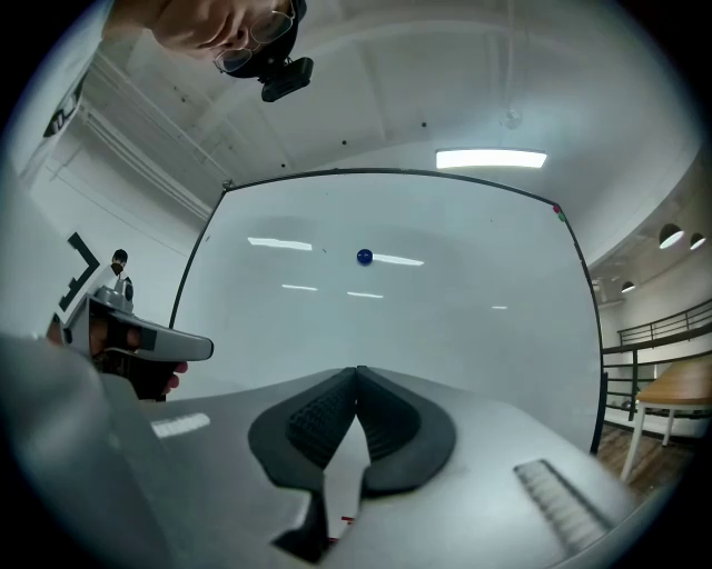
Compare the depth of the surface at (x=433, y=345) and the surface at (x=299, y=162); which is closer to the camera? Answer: The surface at (x=433, y=345).
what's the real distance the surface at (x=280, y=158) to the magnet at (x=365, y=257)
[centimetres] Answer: 285.2 cm.
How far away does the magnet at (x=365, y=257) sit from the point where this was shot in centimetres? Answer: 31.3 cm.
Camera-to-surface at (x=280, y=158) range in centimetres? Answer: 211.1 cm.
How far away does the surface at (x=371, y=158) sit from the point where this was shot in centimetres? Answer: 195.0 cm.
